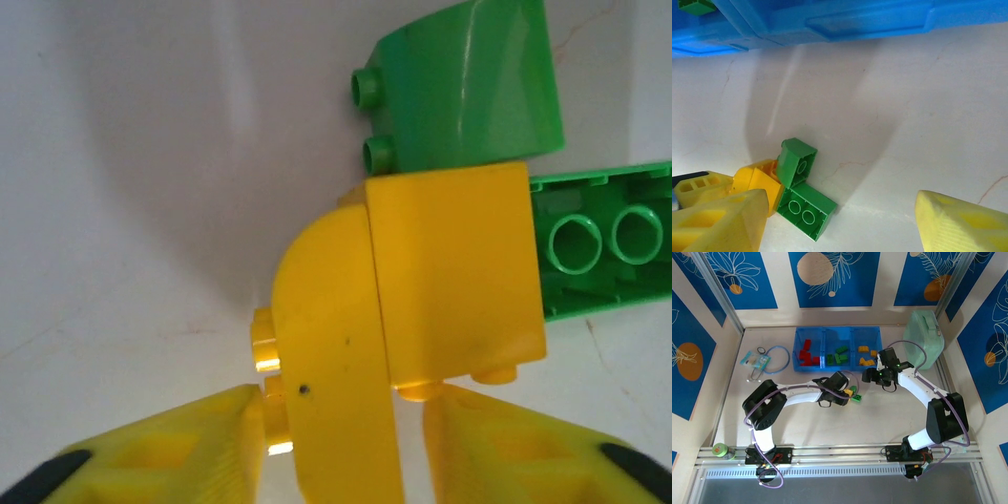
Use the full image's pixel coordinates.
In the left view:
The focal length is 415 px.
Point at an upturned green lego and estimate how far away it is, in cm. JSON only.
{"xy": [604, 241], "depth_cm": 9.1}
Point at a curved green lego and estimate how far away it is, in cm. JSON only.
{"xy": [473, 84], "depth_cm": 7.8}
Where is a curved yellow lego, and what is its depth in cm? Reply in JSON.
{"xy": [325, 315], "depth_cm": 7.1}
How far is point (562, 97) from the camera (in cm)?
11.2
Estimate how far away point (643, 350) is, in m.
0.118
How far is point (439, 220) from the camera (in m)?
0.073
